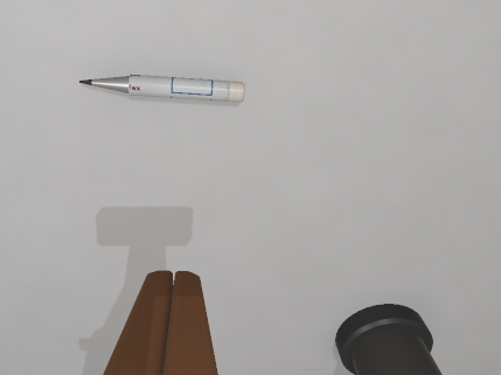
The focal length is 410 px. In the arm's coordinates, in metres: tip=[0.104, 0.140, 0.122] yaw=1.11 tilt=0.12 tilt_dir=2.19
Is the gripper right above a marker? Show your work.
Marker: at (173, 88)
Where the gripper would land: (186, 71)
Offset right in the picture ≈ -0.008 m
Offset up in the picture ≈ -0.008 m
Picture right, in the arm's axes = (cos(yaw), sin(yaw)) = (cos(1.11), sin(1.11)) = (0.445, 0.896)
Picture up, in the arm's axes = (-sin(yaw), cos(yaw)) = (-0.896, 0.445)
Move = offset right · picture right + offset up · picture up = -0.008 · (0.445, 0.896) + (-0.008) · (-0.896, 0.445) = (0.004, -0.011) m
New position = tip + move = (0.104, 0.140) + (0.004, -0.011) = (0.108, 0.129) m
Length of the move = √(0.004² + (-0.011)²) = 0.012 m
Lined up (within 0.02 m)? 0.012 < 0.02, so yes
